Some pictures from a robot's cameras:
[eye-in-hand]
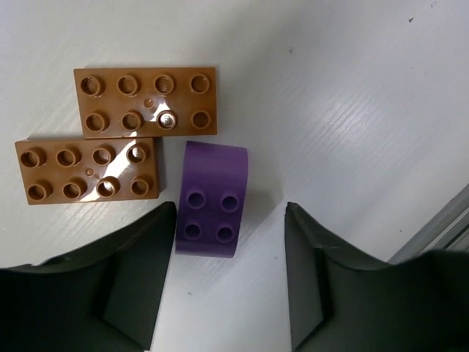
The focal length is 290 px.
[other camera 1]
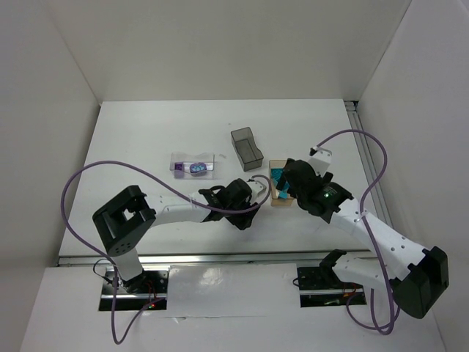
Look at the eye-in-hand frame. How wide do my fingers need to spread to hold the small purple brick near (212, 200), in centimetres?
3.0 cm
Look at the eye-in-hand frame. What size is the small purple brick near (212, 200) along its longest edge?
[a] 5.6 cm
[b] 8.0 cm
[a]
